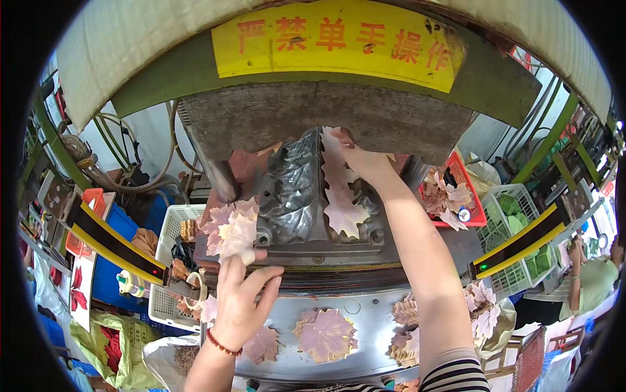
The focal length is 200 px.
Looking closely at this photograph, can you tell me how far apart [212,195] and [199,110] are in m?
0.329

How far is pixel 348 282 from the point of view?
366 mm

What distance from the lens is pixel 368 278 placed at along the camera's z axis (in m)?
0.370

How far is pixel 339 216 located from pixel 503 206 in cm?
81.7

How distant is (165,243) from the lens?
1.978ft

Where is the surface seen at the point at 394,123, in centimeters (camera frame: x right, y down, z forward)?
(4.7, -5.2, 12.2)

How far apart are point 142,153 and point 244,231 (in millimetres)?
1196

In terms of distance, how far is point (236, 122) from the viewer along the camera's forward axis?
11.5cm

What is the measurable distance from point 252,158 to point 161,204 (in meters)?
0.872

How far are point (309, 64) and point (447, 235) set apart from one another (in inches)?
21.91

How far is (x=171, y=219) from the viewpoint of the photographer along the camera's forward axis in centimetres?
66.0

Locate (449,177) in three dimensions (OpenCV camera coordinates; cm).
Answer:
(42.2, -7.9, 58.2)

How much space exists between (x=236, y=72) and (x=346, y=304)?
0.427 m

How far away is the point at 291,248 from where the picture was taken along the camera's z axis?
1.001 feet

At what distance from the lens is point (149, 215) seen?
79.8cm

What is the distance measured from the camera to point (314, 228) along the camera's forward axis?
0.935 feet

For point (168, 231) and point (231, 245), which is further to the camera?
point (168, 231)

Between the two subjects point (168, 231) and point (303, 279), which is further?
point (168, 231)

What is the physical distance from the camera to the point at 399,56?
2.79 inches

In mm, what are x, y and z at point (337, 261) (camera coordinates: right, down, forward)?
(22, 103, 331)
